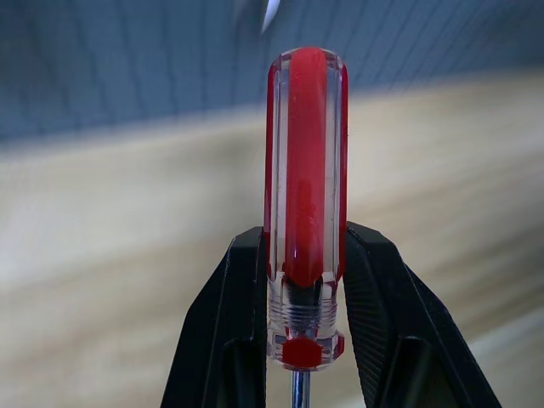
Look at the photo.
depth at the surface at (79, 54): 21 centimeters
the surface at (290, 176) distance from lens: 9 centimeters
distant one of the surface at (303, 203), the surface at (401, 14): the surface at (401, 14)
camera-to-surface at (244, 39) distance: 24 centimeters
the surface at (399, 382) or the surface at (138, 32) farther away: the surface at (138, 32)
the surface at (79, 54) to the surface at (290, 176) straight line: 20 centimeters
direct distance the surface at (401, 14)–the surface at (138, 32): 20 centimeters
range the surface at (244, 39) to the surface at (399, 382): 24 centimeters
